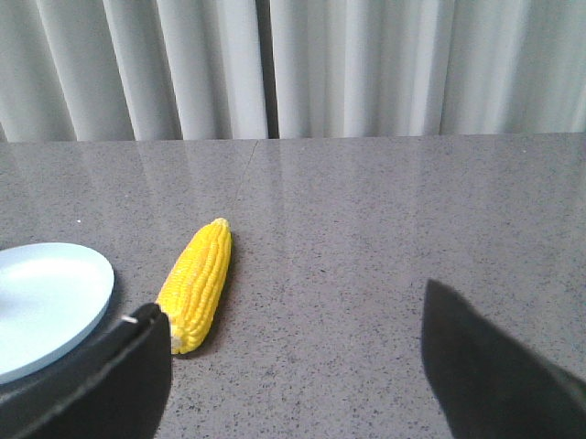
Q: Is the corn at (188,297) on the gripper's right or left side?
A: left
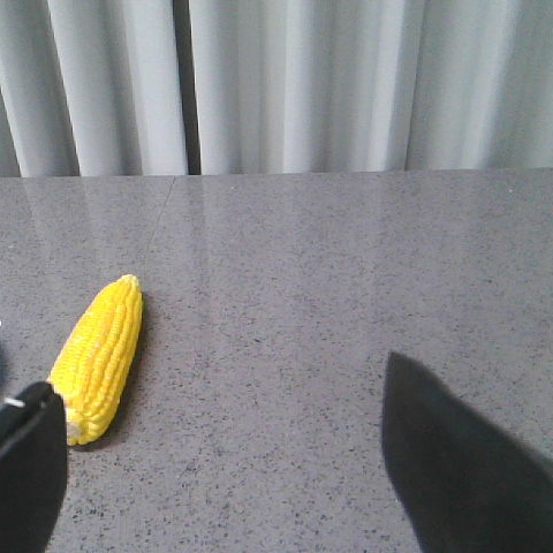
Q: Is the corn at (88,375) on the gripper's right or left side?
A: left
